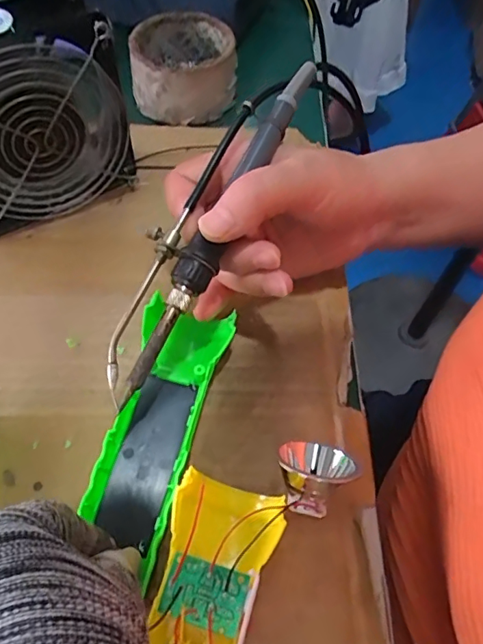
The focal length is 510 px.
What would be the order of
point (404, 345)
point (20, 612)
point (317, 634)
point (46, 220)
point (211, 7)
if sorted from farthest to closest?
1. point (404, 345)
2. point (211, 7)
3. point (46, 220)
4. point (317, 634)
5. point (20, 612)

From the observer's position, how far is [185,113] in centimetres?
41.6

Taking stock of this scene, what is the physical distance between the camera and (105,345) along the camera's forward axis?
312mm

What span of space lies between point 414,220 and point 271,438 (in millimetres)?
167

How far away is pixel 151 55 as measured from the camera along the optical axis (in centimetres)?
44.1

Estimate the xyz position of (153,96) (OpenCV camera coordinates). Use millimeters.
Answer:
(-70, -178, 413)

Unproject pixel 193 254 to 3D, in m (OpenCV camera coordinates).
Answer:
(-0.024, -0.033, 0.256)

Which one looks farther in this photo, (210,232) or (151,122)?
(151,122)

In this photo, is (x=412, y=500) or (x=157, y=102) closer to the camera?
(x=412, y=500)

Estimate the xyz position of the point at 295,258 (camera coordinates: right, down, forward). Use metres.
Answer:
(0.033, -0.039, 0.322)

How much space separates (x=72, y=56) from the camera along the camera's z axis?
0.960 feet

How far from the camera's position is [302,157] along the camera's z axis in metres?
0.265

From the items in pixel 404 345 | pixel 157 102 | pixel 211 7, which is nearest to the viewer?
pixel 157 102

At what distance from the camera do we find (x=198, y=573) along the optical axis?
0.727ft

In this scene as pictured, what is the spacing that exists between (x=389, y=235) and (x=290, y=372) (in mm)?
107

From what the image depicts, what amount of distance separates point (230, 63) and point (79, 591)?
0.392 meters

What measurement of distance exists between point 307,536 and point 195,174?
20.2 cm

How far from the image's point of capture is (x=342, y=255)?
317mm

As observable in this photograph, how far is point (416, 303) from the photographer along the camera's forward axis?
1.178 m

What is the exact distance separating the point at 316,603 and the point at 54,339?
0.682 feet

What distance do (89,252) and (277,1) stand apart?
1.093 ft

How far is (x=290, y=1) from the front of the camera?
1.686ft

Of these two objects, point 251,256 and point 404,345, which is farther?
point 404,345
